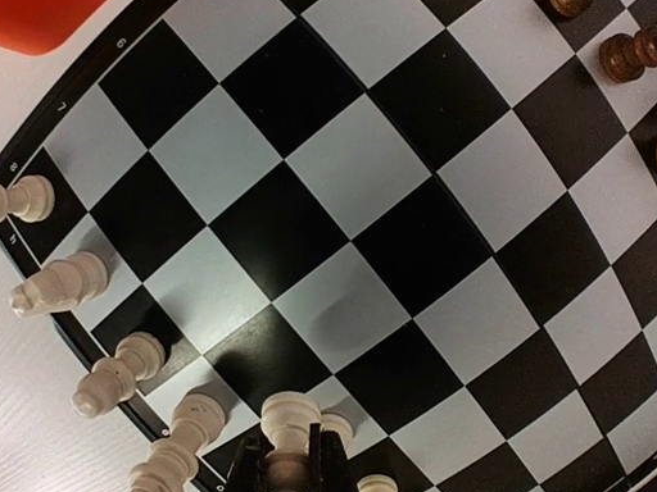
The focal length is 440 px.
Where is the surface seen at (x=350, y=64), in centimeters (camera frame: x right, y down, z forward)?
(0.7, -5.4, 12.4)

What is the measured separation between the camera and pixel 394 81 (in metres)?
0.124

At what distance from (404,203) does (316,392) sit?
6.8 cm

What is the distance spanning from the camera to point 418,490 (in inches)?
5.85

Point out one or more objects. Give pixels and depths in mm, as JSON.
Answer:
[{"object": "board", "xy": [325, 167], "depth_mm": 130}, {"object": "cream-white pawn", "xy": [290, 429], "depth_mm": 105}]

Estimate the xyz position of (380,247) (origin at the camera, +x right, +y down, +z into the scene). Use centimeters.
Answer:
(1.6, 0.1, 13.3)

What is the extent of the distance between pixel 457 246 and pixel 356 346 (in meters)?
0.045

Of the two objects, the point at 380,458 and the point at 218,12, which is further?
the point at 380,458

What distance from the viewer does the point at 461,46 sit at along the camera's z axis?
121mm

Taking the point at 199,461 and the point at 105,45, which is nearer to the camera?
the point at 105,45

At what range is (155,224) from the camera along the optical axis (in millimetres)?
135

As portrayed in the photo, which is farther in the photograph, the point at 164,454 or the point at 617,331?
the point at 617,331

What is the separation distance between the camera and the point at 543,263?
0.131m

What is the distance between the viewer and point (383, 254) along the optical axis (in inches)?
5.25

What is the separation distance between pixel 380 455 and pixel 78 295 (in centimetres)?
11.6

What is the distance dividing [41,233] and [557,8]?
0.640 ft

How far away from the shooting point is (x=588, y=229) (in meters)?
0.129

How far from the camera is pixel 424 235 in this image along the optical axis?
132 mm
